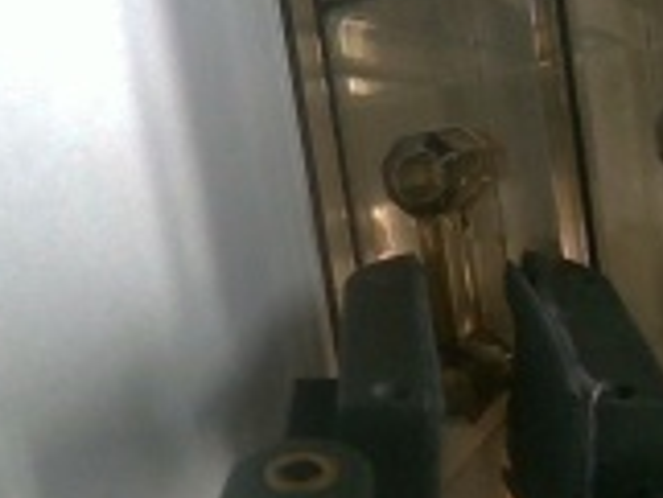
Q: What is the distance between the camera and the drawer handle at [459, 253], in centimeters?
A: 9.7 centimeters
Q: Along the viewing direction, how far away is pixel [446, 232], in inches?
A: 3.8 inches
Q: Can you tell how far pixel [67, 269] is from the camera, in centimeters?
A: 8.3 centimeters
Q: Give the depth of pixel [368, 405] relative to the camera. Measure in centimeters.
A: 7.1 centimeters
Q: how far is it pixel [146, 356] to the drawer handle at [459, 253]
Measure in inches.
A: 1.4 inches
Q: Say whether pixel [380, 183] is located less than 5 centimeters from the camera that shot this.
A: no
